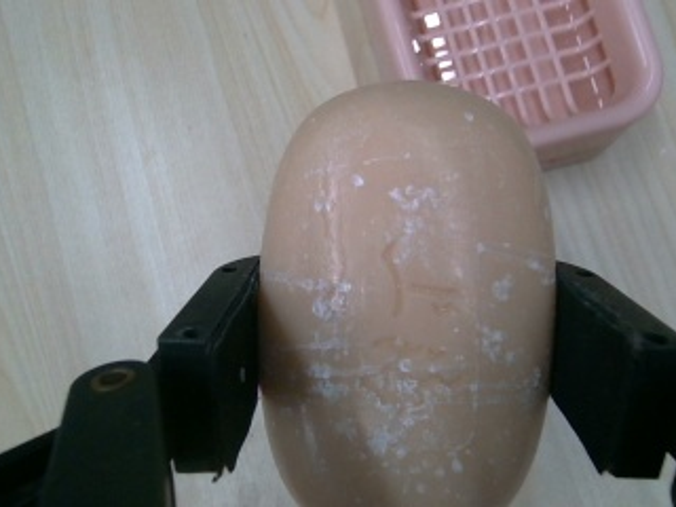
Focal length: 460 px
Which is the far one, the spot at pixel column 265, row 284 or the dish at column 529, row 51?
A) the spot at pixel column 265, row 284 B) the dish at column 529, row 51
B
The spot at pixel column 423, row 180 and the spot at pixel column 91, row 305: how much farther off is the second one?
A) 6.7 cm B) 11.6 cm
B
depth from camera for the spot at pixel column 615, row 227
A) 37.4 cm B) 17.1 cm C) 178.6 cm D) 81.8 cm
B
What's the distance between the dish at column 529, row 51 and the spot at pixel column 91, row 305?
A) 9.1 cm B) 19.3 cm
B
